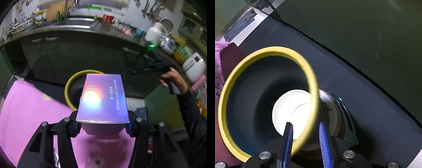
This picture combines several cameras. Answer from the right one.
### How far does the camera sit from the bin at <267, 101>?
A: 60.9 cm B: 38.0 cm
B

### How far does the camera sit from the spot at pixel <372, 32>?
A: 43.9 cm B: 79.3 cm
A

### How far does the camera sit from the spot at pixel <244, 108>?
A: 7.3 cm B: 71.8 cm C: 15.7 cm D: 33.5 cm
D

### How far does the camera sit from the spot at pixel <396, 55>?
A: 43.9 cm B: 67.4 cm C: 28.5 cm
A

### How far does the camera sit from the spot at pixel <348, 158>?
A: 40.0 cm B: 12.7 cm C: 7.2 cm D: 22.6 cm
C

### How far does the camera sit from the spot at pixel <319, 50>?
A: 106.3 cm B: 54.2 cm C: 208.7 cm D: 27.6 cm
A

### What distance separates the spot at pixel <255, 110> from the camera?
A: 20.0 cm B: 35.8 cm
B

